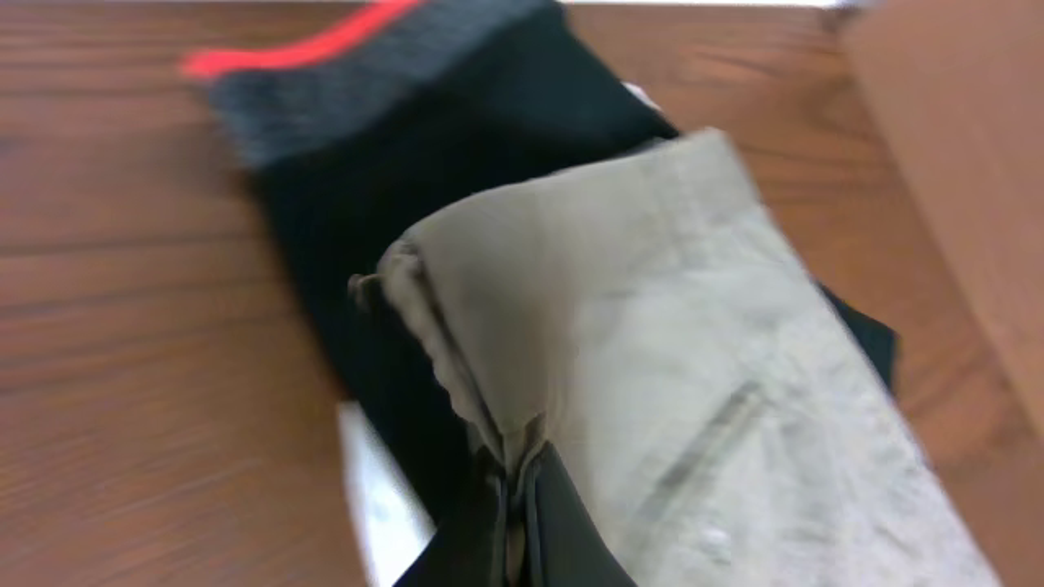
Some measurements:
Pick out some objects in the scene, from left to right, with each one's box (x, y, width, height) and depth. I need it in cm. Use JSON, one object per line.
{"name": "black cloth", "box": [210, 0, 467, 522], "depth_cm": 27.5}
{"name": "white cloth", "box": [339, 401, 95, 186], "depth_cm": 20.1}
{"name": "black cloth", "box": [821, 285, 78, 113], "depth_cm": 31.8}

